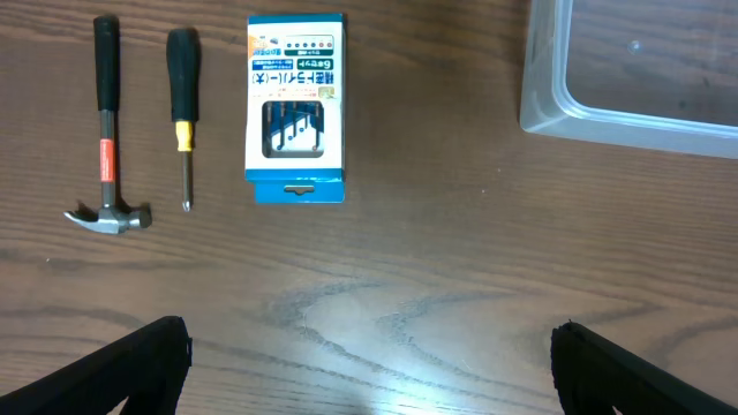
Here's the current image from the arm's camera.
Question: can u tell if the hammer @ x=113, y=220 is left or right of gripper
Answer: Left.

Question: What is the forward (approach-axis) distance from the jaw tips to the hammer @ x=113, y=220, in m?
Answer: 0.199 m.

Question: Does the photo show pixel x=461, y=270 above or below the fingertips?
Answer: Above.

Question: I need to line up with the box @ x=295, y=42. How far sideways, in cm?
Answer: Left by 5.9 cm.

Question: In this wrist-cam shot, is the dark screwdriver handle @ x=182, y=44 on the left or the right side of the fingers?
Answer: Left.

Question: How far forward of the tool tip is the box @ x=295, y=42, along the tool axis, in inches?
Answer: 9.8 in.

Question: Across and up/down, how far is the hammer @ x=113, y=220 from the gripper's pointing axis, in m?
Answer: Left by 0.213 m / down by 0.072 m.

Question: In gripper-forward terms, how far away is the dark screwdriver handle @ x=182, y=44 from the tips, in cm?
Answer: 26.4 cm.

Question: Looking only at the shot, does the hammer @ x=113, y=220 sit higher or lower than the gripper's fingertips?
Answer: Higher.

